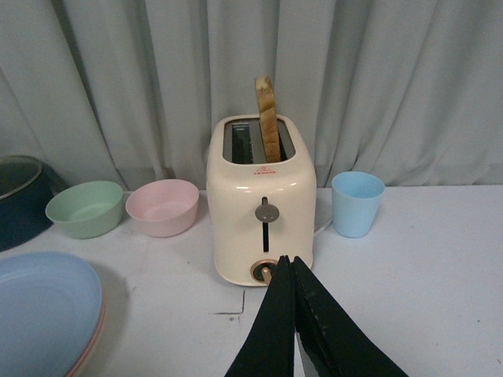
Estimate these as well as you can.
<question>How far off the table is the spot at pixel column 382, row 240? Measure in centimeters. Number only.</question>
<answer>0.0</answer>
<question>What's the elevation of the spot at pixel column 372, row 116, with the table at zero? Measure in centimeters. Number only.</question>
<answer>15.0</answer>
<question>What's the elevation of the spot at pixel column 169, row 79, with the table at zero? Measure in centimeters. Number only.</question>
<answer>21.8</answer>
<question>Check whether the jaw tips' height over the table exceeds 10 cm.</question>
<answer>yes</answer>
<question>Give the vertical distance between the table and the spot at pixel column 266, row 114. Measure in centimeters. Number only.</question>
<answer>20.3</answer>
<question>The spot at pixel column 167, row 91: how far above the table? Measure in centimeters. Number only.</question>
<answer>20.0</answer>
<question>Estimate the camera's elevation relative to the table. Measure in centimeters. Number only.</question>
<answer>33.4</answer>
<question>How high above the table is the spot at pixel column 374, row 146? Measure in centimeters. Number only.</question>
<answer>9.7</answer>
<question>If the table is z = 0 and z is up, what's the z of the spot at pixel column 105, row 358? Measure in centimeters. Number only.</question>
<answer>0.0</answer>
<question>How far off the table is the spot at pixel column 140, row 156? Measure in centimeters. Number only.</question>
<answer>7.9</answer>
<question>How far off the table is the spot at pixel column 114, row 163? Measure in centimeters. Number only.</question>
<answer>6.3</answer>
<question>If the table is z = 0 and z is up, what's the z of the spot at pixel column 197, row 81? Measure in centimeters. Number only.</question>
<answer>21.2</answer>
